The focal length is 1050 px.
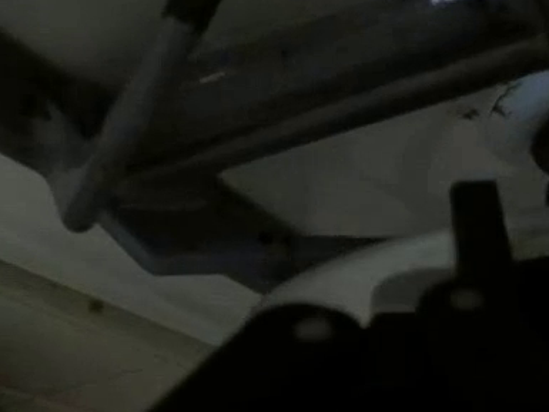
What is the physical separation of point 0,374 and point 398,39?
0.231 meters

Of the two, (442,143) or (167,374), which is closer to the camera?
(442,143)

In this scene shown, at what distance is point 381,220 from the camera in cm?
34.5

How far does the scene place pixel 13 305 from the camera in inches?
13.38

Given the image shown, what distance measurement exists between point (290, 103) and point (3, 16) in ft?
0.219

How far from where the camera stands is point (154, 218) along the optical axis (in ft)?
0.897

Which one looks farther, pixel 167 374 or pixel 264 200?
pixel 167 374

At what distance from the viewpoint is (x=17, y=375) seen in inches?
15.57

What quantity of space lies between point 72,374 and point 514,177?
180 mm

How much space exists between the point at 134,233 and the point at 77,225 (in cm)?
2.9

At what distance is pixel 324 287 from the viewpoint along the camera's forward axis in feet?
0.560

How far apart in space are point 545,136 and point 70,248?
145 millimetres

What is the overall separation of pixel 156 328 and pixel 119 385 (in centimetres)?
4.5

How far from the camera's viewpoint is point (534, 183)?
0.333 metres

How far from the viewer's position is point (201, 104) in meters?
0.236

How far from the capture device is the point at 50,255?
0.326 m

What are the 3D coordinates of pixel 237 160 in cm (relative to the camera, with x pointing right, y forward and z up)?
(-0.8, 25.0, 1.1)

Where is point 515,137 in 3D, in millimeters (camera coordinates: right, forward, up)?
(72, 306, 20)

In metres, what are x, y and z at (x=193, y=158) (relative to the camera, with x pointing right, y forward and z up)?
(-0.018, 0.247, 0.011)

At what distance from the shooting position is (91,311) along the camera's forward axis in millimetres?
362
